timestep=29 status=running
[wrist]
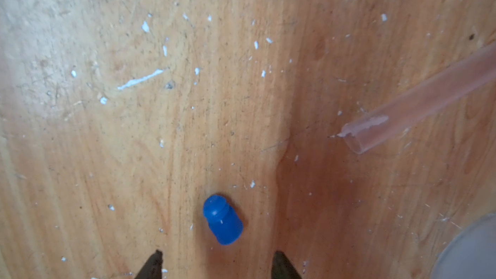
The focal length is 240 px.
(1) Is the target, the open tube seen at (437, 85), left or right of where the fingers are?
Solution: right
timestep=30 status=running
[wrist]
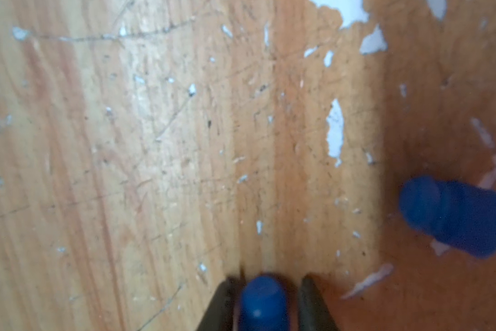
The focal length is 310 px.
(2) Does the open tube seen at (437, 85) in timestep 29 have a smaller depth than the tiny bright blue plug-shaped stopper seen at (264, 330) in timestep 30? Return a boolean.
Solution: False
